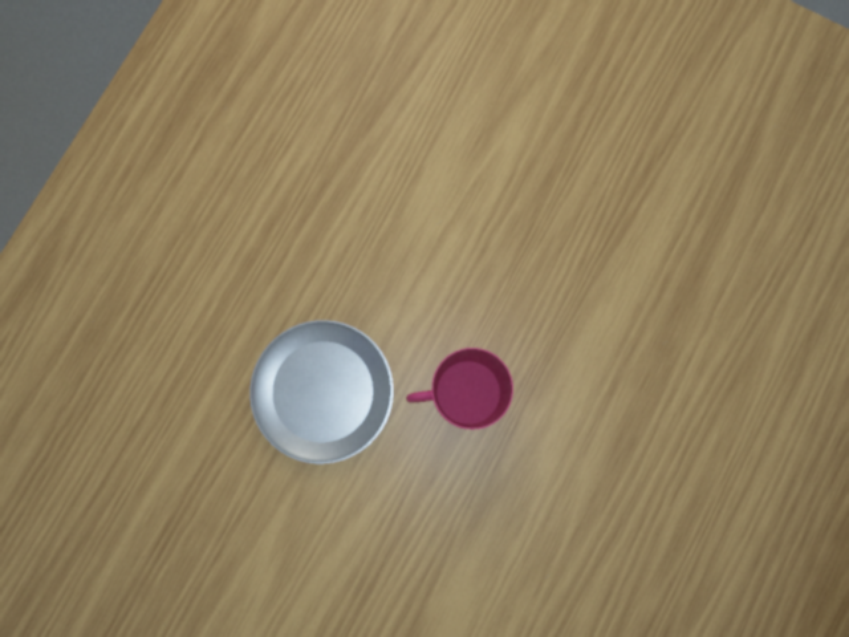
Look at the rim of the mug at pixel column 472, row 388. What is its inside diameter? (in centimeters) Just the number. 8.7
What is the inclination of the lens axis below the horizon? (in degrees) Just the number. 81
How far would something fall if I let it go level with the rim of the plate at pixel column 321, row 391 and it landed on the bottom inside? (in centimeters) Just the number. 1.0
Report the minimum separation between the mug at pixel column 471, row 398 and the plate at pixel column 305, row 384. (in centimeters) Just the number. 2.6
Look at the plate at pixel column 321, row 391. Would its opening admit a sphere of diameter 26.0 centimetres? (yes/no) no
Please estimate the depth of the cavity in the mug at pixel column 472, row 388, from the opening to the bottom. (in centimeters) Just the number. 8.4
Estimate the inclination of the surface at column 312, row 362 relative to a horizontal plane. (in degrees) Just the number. 0
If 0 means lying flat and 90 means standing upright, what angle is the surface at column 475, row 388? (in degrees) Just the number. 0
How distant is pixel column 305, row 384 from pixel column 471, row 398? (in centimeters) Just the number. 20.0
